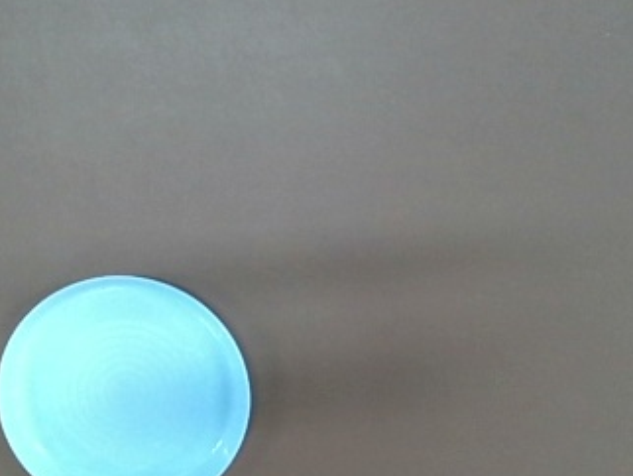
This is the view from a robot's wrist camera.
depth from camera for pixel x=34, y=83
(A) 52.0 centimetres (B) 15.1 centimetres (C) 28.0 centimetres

(A)

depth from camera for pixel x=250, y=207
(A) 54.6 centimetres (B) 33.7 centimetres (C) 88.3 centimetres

(A)

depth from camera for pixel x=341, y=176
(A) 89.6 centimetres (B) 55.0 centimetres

(B)

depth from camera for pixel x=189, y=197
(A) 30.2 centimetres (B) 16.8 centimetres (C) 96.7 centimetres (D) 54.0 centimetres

(D)

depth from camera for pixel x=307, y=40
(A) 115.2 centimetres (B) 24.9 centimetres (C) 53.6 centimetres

(C)

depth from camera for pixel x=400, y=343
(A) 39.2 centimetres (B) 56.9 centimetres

(B)

